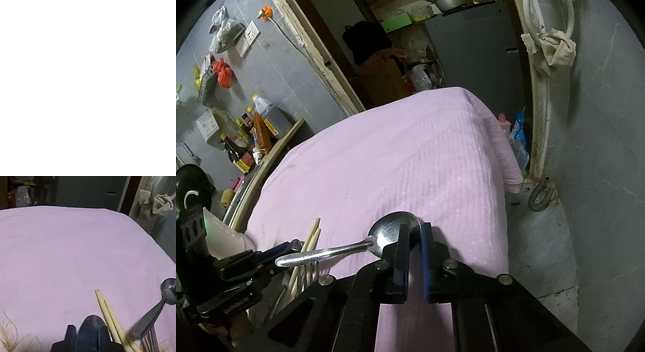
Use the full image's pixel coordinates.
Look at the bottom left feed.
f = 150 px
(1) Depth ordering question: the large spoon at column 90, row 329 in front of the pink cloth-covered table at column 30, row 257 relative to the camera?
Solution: Yes.
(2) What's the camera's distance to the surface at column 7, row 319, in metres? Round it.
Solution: About 0.11 metres.
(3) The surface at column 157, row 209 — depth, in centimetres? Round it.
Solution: About 59 centimetres.
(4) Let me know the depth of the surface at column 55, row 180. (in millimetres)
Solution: About 860 millimetres.
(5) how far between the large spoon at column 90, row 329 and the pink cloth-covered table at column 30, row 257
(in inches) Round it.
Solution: About 4 inches.
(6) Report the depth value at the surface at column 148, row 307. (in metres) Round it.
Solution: About 0.15 metres.
